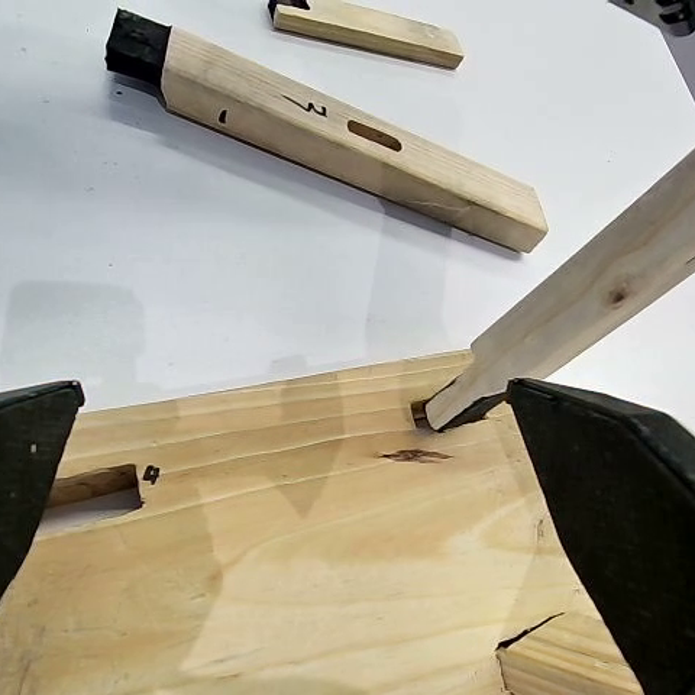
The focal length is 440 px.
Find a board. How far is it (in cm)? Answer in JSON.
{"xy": [284, 566], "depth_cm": 13.9}
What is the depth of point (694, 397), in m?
0.271
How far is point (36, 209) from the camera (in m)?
0.185
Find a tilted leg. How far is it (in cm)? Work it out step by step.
Location: (617, 268)
Edges: (569, 259), (623, 321)
Apparent span = sqrt((623 - 569)^2 + (321 - 259)^2) = 82 px
True span: about 2.2 cm
Depth = focal length * true span / apparent span = 440 * 2.2 / 82 = 11.8 cm
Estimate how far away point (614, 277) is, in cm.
11.3
